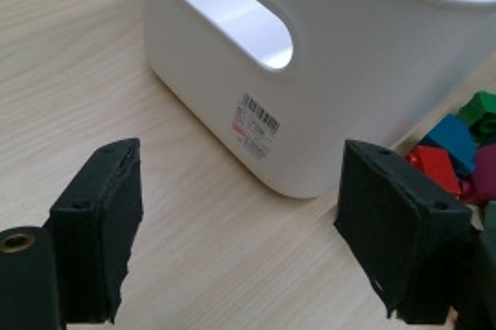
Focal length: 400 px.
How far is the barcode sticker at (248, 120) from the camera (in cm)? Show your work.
True size ≈ 2.6 cm
Edge pixels: (236, 108), (270, 142)
Size in pixels = √((270 − 236)² + (142 − 108)²) = 48 px
Depth = focal length × true size ÷ size in pixels = 400 × 2.6 ÷ 48 = 21.7 cm
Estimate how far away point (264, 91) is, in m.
0.188
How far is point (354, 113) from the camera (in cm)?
17.2
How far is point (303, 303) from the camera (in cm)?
20.9
